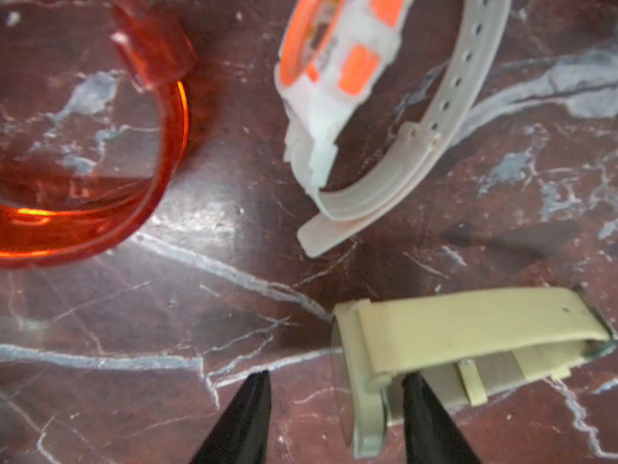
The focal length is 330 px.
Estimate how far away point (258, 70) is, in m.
0.082
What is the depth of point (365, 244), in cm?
10.0
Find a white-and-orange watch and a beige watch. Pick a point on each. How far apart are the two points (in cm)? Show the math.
White-and-orange watch: pixel (339, 48), depth ≈ 5.3 cm
Beige watch: pixel (483, 342), depth ≈ 8.0 cm
Gap across the image ≈ 6.5 cm
Depth gap = 8.0 - 5.3 = 2.7 cm
Distance = √(gap across the image² + depth gap²) = √(6.5² + 2.7²) = 7.0 cm
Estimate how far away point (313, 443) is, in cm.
12.8
